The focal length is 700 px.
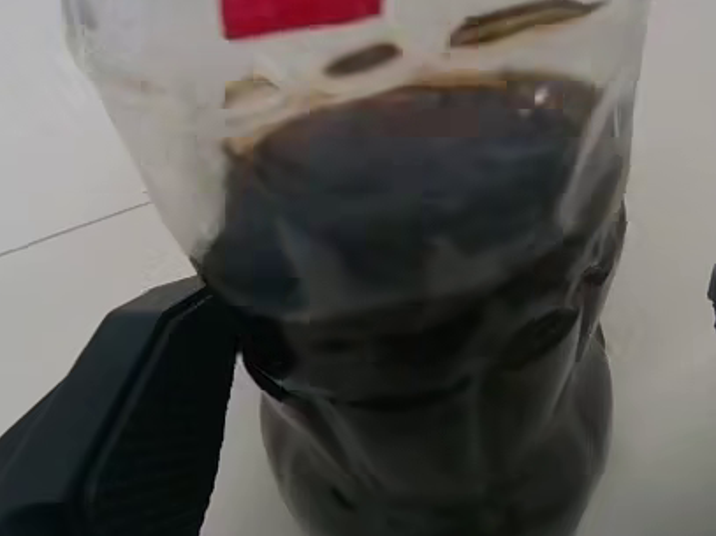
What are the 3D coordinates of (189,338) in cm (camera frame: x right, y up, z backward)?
(-1.9, -0.8, -8.1)

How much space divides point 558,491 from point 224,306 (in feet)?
0.187

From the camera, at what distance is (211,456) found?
3.40 inches

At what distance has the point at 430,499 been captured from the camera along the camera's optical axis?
96 millimetres

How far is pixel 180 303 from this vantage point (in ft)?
0.269

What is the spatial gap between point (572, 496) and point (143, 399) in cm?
6.8

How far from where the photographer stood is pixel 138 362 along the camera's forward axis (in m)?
0.072

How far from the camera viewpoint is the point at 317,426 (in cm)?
9.2

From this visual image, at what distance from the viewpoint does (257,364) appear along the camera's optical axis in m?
0.090

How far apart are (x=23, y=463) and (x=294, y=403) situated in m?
0.034

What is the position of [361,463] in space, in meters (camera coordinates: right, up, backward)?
(0.001, -0.026, -0.094)

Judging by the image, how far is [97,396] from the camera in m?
0.069

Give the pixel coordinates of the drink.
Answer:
(414, 329)

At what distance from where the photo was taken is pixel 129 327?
0.077 m
